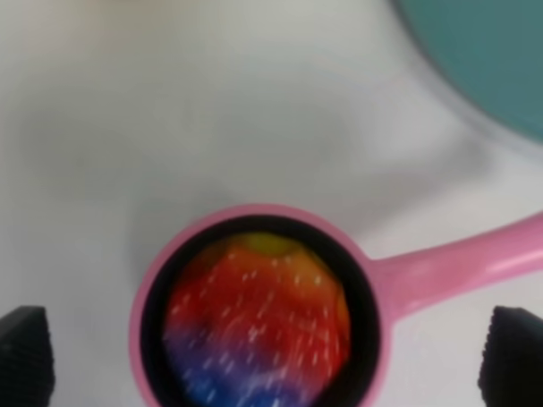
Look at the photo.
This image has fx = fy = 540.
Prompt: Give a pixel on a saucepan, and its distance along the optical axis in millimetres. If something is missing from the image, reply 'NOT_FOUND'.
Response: x=453, y=275, 171 millimetres

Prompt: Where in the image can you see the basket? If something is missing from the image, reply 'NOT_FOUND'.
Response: NOT_FOUND

